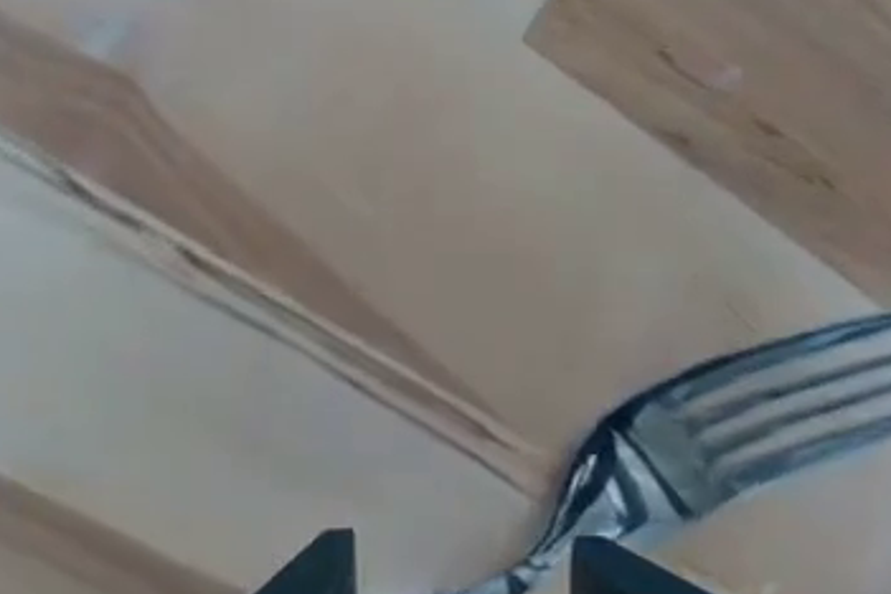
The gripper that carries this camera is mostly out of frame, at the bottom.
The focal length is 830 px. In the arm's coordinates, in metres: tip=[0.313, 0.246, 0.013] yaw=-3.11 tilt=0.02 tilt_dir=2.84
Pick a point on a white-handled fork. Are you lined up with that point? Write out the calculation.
White-handled fork: pixel (661, 486)
Where the gripper would land: (475, 507)
Error right in the picture ≈ 0.028 m
Error up in the picture ≈ 0.002 m
Picture right, in the arm's axes = (cos(yaw), sin(yaw)) = (cos(-3.11), sin(-3.11)) = (-1.000, -0.032)
Picture up, in the arm's axes = (-sin(yaw), cos(yaw)) = (0.032, -1.000)
Move = error right · picture right + error up · picture up = 0.028 · (-1.000, -0.032) + 0.002 · (0.032, -1.000) = (-0.028, -0.003) m
Goal = tip + move = (0.313, 0.246) + (-0.028, -0.003) = (0.285, 0.243) m
Length of the move = √((-0.028)² + (-0.003)²) = 0.028 m
Lined up (within 0.02 m)? 0.028 ≥ 0.02, so no
